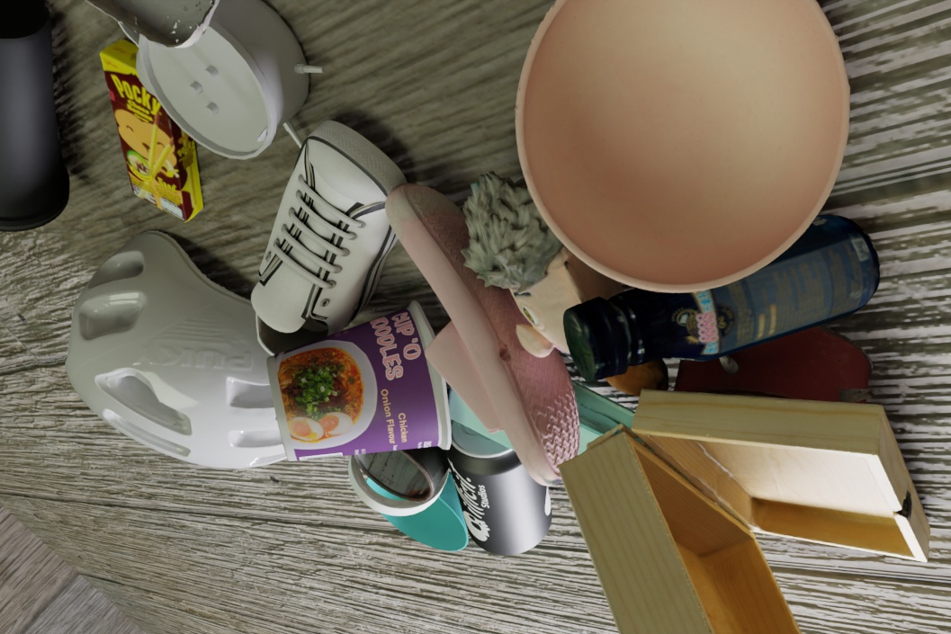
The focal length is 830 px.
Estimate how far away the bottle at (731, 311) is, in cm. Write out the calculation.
Edge pixels: (573, 359), (875, 250)
Actual span across the line of sight ≈ 16.6 cm
Span in the image = √((875 - 573)² + (359 - 250)²) = 321 px
Distance = focal length × actual span / span in the image = 830 × 16.6 / 321 = 42.9 cm
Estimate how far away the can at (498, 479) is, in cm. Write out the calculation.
Edge pixels: (464, 425), (502, 556)
Actual span across the line of sight ≈ 11.9 cm
Span in the image = √((502 - 464)² + (556 - 425)²) = 136 px
Distance = focal length × actual span / span in the image = 830 × 11.9 / 136 = 72.6 cm
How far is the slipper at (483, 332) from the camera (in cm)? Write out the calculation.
Edge pixels: (387, 195), (569, 460)
Actual span across the line of sight ≈ 21.1 cm
Span in the image = √((569 - 387)² + (460 - 195)²) = 321 px
Distance = focal length × actual span / span in the image = 830 × 21.1 / 321 = 54.6 cm
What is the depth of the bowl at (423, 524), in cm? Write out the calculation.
Edge pixels: (383, 516), (449, 477)
Actual span across the line of sight ≈ 7.9 cm
Span in the image = √((449 - 383)² + (516 - 477)²) = 77 px
Distance = focal length × actual span / span in the image = 830 × 7.9 / 77 = 85.2 cm
